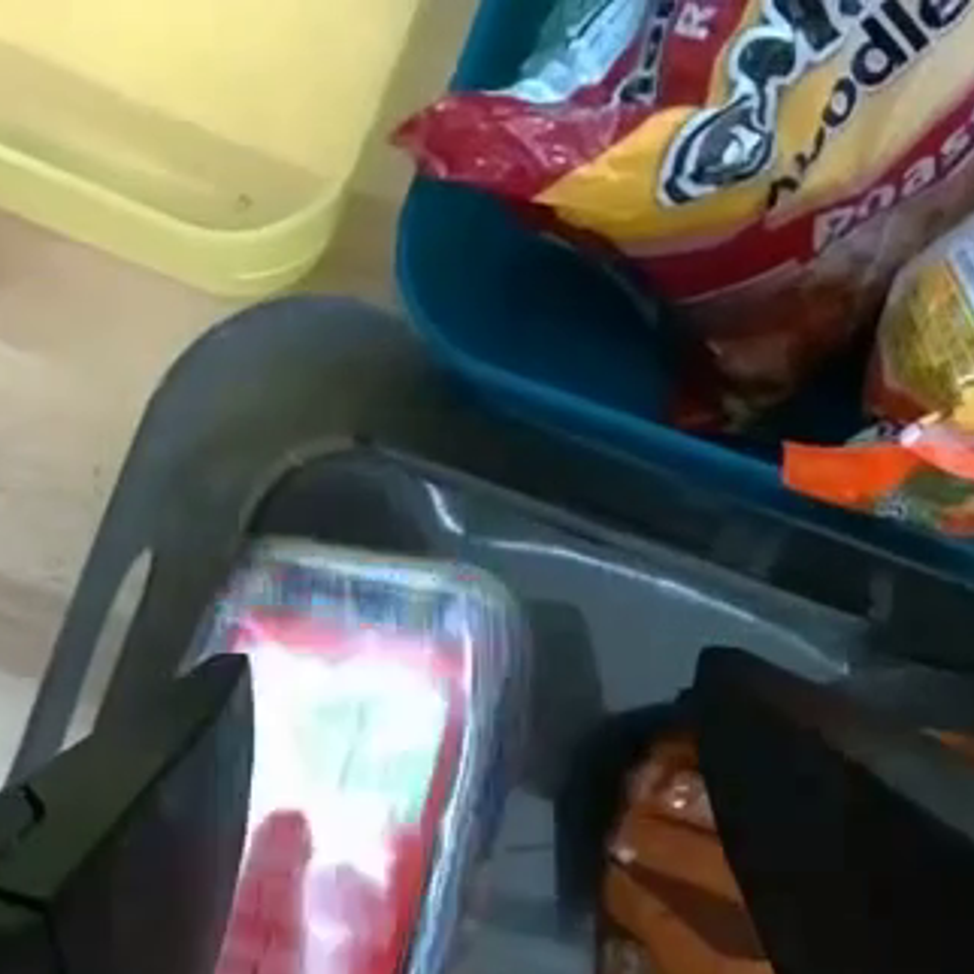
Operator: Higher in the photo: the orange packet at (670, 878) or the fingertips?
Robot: the fingertips
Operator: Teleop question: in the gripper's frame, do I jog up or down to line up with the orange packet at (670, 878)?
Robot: down
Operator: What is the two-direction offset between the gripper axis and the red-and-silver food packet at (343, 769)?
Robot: 2.0 centimetres left and 3.1 centimetres down
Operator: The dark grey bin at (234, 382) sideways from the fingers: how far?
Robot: 4.6 centimetres left
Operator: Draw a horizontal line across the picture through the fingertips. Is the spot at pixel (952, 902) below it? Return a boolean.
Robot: true
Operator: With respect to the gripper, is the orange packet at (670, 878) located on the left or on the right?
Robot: right
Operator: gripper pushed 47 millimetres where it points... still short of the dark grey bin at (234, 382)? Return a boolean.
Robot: true
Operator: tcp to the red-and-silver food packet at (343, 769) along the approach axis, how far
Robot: 3.4 centimetres
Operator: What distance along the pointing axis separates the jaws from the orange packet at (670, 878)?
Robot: 5.4 centimetres
